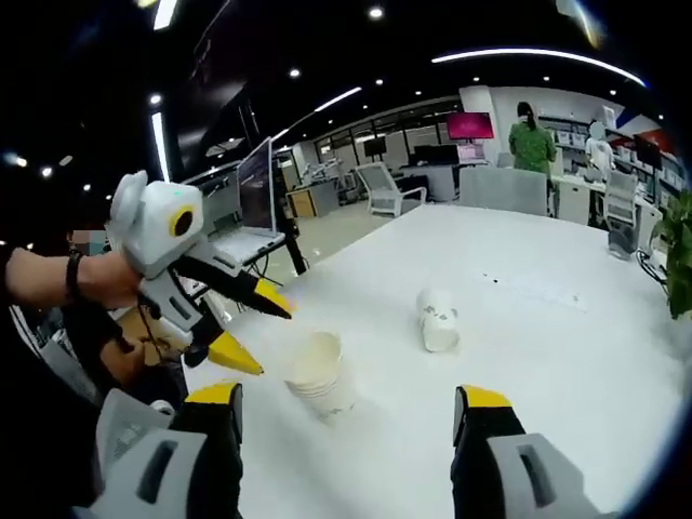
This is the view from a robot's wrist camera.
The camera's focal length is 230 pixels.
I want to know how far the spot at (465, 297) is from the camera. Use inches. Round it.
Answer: 16 in
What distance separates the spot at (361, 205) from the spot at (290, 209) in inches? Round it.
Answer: 68 in
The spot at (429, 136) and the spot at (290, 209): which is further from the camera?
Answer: the spot at (290, 209)
